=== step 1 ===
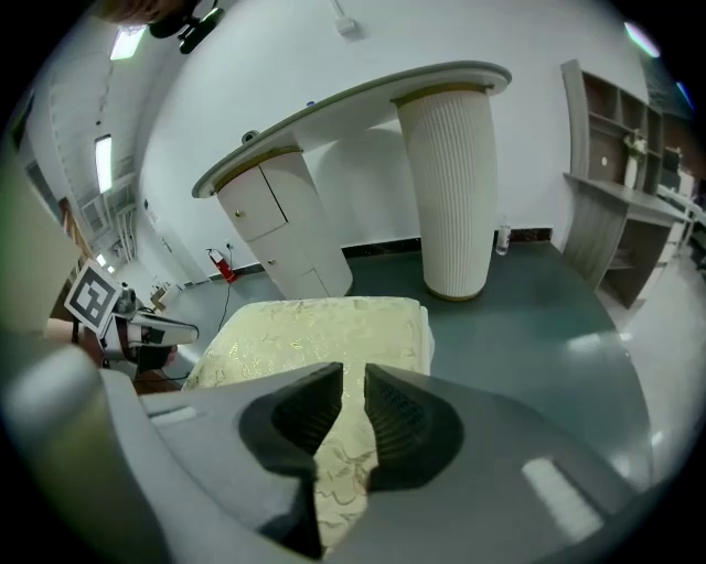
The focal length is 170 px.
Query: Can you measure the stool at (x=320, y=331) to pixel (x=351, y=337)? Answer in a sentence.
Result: Measured point to point, the stool at (x=320, y=331) and pixel (x=351, y=337) are 0.040m apart.
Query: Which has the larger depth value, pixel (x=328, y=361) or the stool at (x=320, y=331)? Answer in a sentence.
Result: Between the stool at (x=320, y=331) and pixel (x=328, y=361), the one that lies farther from the camera is the stool at (x=320, y=331).
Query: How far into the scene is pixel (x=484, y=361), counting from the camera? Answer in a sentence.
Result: The camera is separated from pixel (x=484, y=361) by 0.449m.
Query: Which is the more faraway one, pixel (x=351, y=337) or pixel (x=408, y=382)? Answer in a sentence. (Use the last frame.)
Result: Between pixel (x=351, y=337) and pixel (x=408, y=382), the more distant from the lens is pixel (x=351, y=337).
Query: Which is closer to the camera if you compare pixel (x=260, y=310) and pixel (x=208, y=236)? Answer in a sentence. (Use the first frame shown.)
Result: Pixel (x=260, y=310) and pixel (x=208, y=236) differ in depth, and the closer of them is pixel (x=260, y=310).
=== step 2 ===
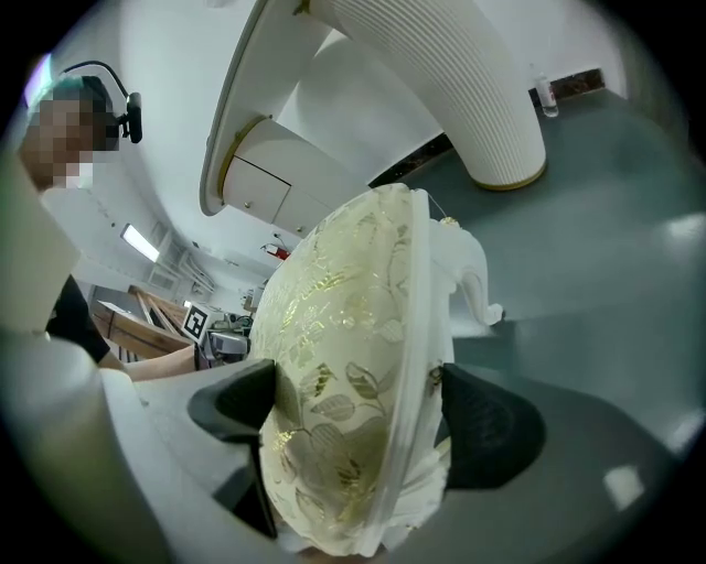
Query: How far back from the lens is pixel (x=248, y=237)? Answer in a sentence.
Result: Pixel (x=248, y=237) is at a depth of 1.962m.
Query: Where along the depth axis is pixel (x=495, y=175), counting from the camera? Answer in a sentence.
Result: The estimated depth of pixel (x=495, y=175) from the camera is 0.370m.
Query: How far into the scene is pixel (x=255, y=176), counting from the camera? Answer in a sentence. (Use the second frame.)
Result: Seen from the camera, pixel (x=255, y=176) lies at a depth of 0.465m.
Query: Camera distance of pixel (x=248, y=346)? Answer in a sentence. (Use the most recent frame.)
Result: The depth at pixel (x=248, y=346) is 0.229m.
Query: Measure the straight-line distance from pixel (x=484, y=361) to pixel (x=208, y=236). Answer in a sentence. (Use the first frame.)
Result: The 3D distance between pixel (x=484, y=361) and pixel (x=208, y=236) comes to 2.533m.
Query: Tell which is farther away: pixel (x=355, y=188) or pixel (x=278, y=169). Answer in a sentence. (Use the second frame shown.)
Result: Between pixel (x=355, y=188) and pixel (x=278, y=169), the one lying at greater depth is pixel (x=355, y=188).
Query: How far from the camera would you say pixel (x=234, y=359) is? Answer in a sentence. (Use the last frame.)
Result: The depth of pixel (x=234, y=359) is 0.232m.
